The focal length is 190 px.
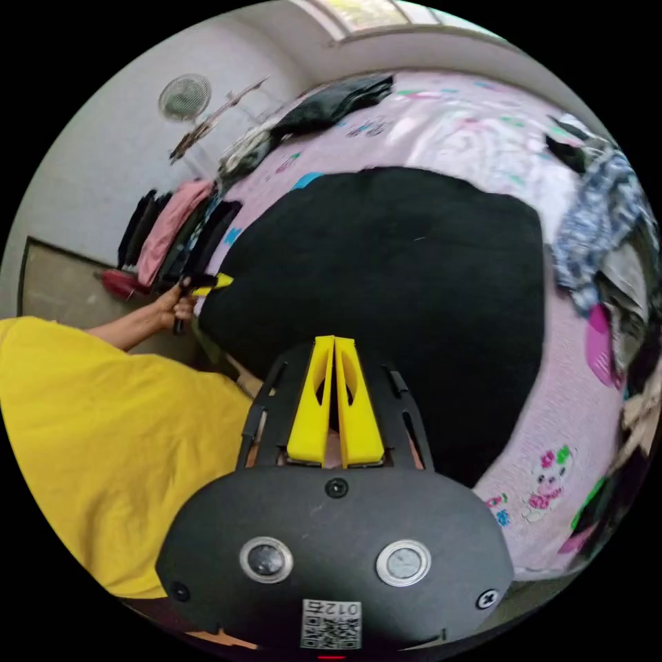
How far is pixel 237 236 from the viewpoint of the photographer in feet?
2.505
